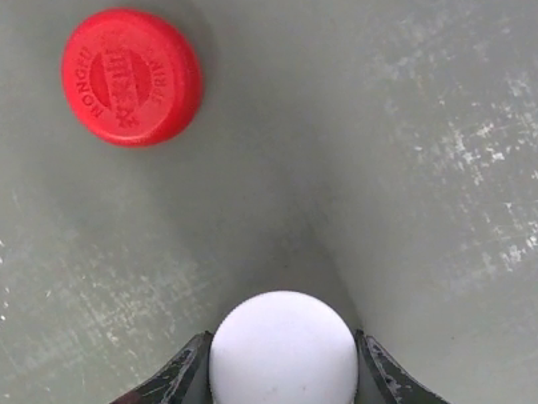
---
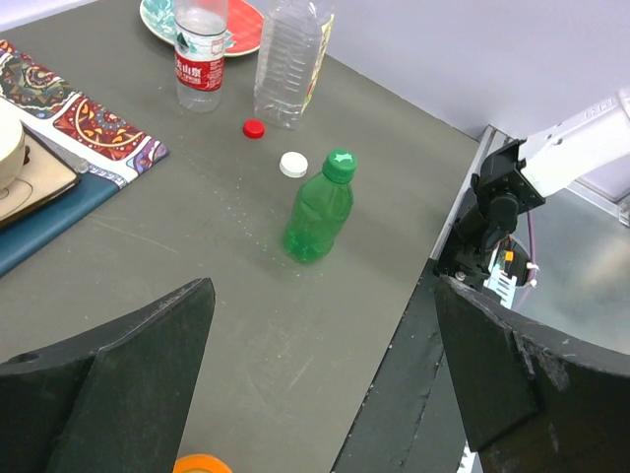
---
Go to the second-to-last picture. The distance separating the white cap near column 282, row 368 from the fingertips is 0.023 meters.
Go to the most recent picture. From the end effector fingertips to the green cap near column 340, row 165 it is 0.228 meters.
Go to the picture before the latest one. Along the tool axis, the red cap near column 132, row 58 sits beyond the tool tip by 0.035 meters.
